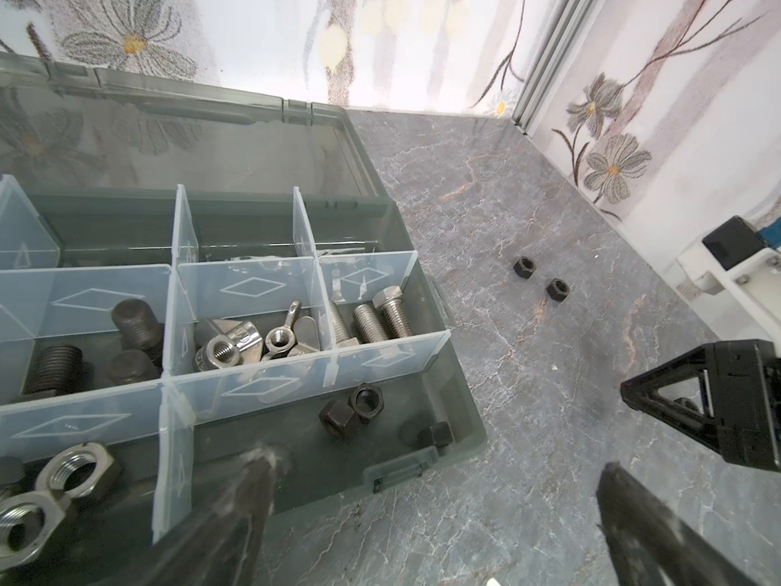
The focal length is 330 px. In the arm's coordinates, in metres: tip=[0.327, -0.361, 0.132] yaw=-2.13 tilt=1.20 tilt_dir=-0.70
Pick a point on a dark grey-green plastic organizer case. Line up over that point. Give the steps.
Dark grey-green plastic organizer case: pixel (204, 200)
Spot straight below the gripper: (358, 533)
Gap right in the picture: about -0.134 m
Gap up in the picture: about 0.164 m
Picture right, in the arm's axes = (cos(yaw), sin(yaw)) = (cos(-2.13), sin(-2.13)) = (-0.531, -0.848)
Picture up, in the arm's axes = (-sin(yaw), cos(yaw)) = (0.848, -0.531)
Move = gap right * picture right + gap up * picture up = -0.134 * (-0.531, -0.848) + 0.164 * (0.848, -0.531) = (0.210, 0.027) m
New position = tip + move = (0.327, -0.361) + (0.210, 0.027) = (0.537, -0.334) m
Length of the move = sqrt(0.210^2 + 0.027^2) = 0.212 m
Lined up already (within 0.02 m)? 0.212 >= 0.02, so no
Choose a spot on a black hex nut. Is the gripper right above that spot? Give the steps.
Black hex nut: pixel (558, 289)
Spot straight below the gripper: (358, 533)
Gap right in the picture: about 0.181 m
Gap up in the picture: about 0.202 m
Picture right, in the arm's axes = (cos(yaw), sin(yaw)) = (cos(-2.13), sin(-2.13)) = (-0.531, -0.848)
Picture up, in the arm's axes = (-sin(yaw), cos(yaw)) = (0.848, -0.531)
Move = gap right * picture right + gap up * picture up = 0.181 * (-0.531, -0.848) + 0.202 * (0.848, -0.531) = (0.075, -0.261) m
New position = tip + move = (0.327, -0.361) + (0.075, -0.261) = (0.402, -0.622) m
Length of the move = sqrt(0.075^2 + (-0.261)^2) = 0.272 m
Lined up (within 0.02 m)? 0.272 >= 0.02, so no
